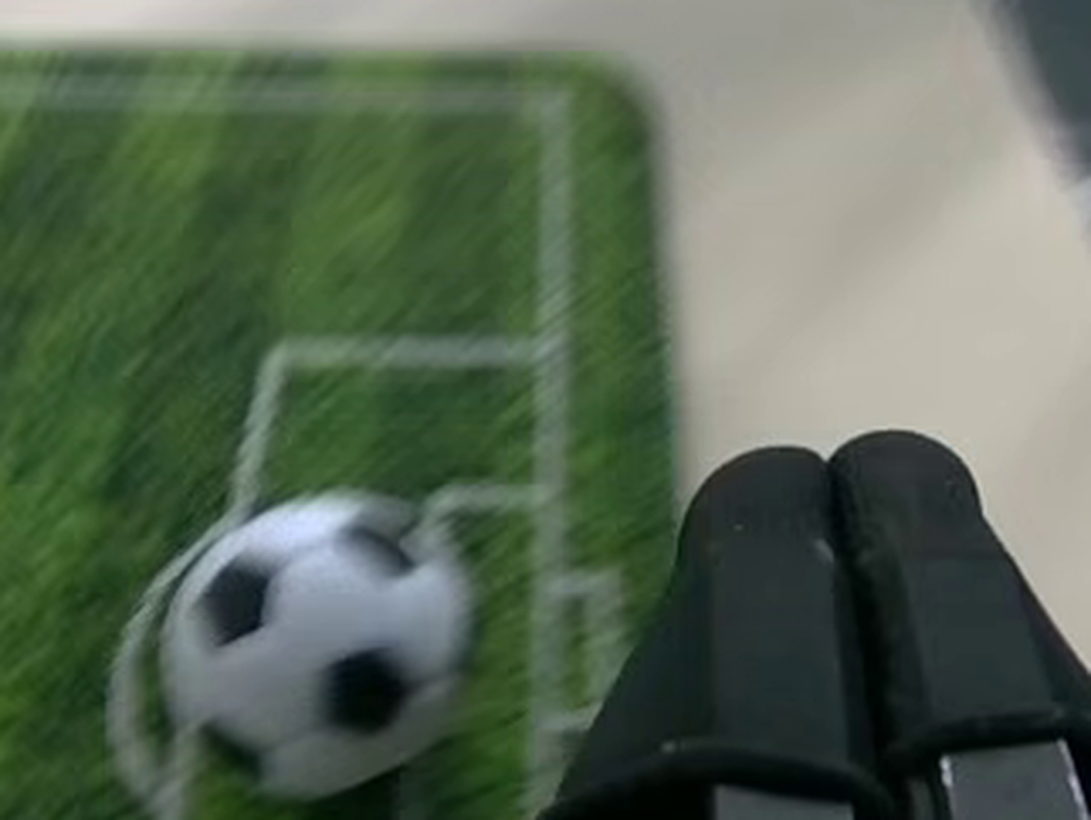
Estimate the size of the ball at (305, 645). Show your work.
Actual size ≈ 2.4 cm
Endpoints: (160, 645), (472, 645)
Apparent size = 472 − 160 = 312 px
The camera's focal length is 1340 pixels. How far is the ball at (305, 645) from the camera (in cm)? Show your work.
Distance from the camera = focal length × actual size / apparent size = 1340 × 2.4 / 312 = 10.3 cm
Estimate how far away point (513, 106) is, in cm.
17.8
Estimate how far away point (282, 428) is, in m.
0.137
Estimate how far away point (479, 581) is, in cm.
12.4
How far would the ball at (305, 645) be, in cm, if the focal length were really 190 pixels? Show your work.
Distance from the camera = focal length × actual size / apparent size = 190 × 2.4 / 312 = 1.5 cm
